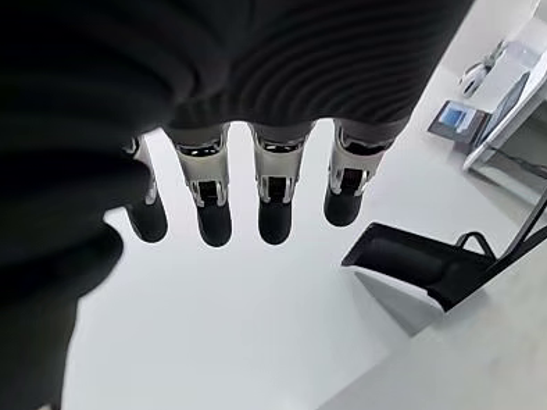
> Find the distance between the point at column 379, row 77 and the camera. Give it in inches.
3.4 in
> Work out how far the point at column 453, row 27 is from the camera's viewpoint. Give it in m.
0.079 m
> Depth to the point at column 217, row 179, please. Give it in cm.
15.6 cm
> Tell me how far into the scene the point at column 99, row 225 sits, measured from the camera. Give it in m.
0.065 m
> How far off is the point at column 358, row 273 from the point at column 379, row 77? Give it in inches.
51.6 in
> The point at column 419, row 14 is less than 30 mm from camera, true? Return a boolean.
false
